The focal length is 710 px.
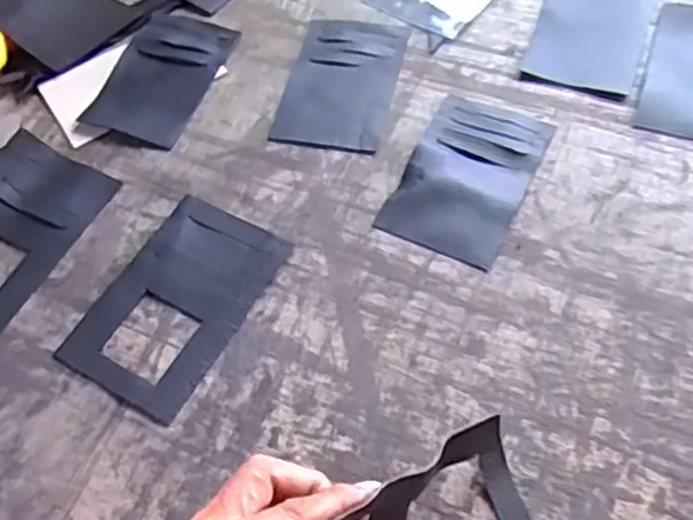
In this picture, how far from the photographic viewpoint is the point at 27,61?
57.3 cm

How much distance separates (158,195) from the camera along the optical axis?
48.7cm

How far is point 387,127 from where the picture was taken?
50.3 centimetres

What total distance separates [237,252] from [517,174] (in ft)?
0.628

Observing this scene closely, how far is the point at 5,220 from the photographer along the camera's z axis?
1.589ft

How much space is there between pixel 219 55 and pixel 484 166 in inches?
9.10

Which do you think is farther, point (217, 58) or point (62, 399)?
point (217, 58)

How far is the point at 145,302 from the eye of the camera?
440mm

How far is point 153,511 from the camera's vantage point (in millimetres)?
374

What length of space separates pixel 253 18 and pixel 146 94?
0.113 m

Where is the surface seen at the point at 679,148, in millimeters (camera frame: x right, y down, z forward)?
(223, -74, 474)

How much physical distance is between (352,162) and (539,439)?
221mm

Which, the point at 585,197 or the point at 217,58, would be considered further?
the point at 217,58

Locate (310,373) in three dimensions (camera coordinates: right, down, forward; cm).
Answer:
(-2.1, 6.5, 40.7)

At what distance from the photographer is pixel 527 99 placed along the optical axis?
0.510 m

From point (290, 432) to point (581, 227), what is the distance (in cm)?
22.0

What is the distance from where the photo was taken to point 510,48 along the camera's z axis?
539mm

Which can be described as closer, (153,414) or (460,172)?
(153,414)

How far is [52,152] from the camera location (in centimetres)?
50.8

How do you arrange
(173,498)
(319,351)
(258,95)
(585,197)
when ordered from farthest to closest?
1. (258,95)
2. (585,197)
3. (319,351)
4. (173,498)

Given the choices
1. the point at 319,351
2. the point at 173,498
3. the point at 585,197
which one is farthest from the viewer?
the point at 585,197

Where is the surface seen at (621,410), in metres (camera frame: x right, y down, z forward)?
(0.149, 0.081, 0.383)

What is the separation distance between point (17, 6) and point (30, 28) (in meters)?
0.041
